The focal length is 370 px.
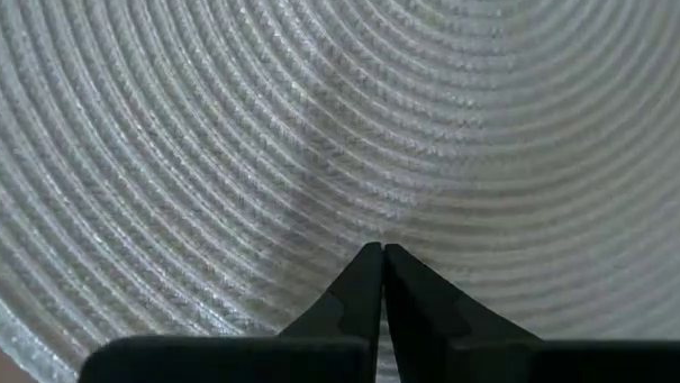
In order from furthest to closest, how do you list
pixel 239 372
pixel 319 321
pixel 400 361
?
1. pixel 400 361
2. pixel 319 321
3. pixel 239 372

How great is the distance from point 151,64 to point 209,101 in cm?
1.6

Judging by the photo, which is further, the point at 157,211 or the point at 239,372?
the point at 157,211

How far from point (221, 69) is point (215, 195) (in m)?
0.032

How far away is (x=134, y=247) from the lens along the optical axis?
0.089 m

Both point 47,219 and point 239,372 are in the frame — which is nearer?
point 239,372

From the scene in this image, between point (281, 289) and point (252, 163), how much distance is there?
33 millimetres

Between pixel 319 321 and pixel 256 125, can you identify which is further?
pixel 256 125

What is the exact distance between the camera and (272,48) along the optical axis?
0.094m

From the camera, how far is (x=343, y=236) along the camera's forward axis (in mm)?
99

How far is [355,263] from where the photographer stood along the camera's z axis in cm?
8.9

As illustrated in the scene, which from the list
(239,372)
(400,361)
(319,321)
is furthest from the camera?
(400,361)

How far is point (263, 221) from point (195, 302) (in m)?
0.026

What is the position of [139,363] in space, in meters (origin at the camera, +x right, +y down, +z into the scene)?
(-0.019, 0.017, 0.035)

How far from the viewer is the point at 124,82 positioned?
88mm

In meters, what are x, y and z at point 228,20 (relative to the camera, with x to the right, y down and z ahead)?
(-0.028, -0.043, 0.092)

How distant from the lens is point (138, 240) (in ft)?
0.291

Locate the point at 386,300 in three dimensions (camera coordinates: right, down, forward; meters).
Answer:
(0.012, 0.028, 0.092)

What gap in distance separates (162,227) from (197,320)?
25 millimetres

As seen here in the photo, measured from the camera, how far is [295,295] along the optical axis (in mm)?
95

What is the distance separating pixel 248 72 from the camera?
9.3 cm

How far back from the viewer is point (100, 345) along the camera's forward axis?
8.8 centimetres
